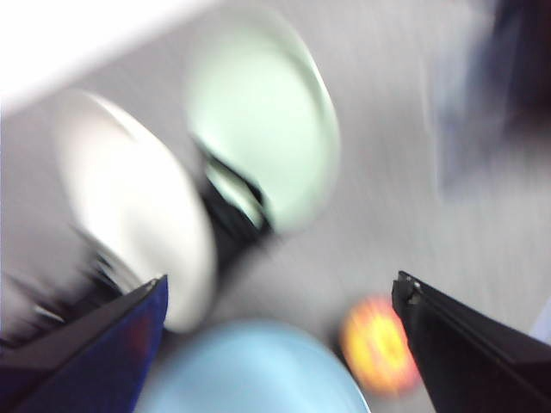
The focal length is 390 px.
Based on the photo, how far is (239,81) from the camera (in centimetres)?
45.3

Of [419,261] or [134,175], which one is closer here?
[134,175]

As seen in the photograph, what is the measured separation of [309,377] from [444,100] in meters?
0.462

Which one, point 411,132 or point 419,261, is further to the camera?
point 411,132

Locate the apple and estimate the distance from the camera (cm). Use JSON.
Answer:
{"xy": [376, 345], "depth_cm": 34.1}

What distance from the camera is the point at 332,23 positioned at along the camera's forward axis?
0.663m

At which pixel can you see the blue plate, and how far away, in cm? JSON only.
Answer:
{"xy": [250, 371], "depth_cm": 38.1}

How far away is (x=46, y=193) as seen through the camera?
0.567 m

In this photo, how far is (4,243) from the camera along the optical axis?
0.515 m

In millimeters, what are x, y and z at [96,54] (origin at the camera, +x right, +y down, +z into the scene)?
(-340, -280, 722)

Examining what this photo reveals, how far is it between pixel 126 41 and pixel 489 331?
2.537ft

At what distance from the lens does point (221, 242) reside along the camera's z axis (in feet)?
1.469

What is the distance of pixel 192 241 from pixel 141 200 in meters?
0.088

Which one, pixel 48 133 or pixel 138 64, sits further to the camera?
pixel 138 64

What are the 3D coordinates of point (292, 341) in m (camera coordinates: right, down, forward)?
(0.010, 0.135, 0.392)

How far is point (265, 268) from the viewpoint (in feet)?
1.516

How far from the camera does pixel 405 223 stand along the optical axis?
49.0cm

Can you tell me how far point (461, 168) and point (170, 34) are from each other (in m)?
0.554

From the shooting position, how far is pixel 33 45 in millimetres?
639
